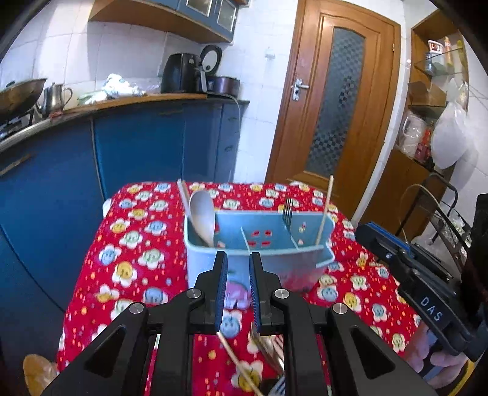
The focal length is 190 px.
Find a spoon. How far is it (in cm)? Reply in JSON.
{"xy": [201, 213], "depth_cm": 19.7}
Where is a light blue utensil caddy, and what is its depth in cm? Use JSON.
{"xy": [308, 259], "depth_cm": 19.4}
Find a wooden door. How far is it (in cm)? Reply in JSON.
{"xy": [335, 107], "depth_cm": 111.5}
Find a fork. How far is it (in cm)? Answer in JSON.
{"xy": [287, 213], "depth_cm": 21.9}
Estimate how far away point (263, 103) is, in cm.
132.0
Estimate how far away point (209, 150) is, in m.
1.129
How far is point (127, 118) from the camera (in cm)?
48.7
